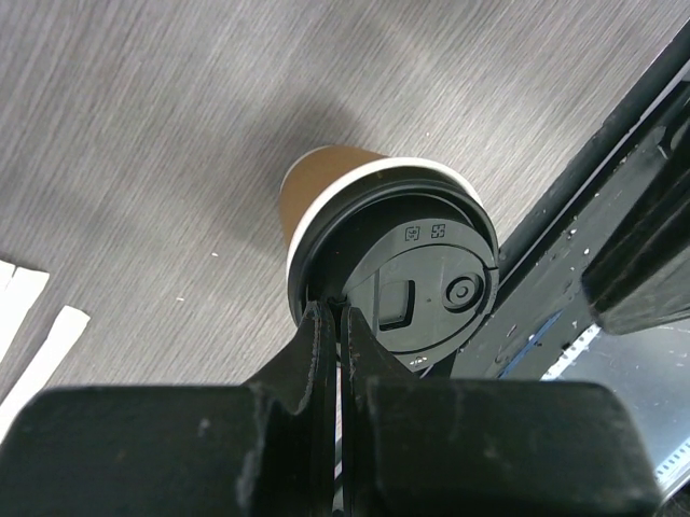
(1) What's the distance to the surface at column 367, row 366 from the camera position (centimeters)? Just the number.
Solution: 8.9
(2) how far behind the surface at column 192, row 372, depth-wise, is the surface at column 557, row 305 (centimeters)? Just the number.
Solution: 8.7
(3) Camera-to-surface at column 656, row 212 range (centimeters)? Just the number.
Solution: 9.7
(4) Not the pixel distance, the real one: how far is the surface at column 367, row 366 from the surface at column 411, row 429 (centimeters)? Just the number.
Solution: 5.8
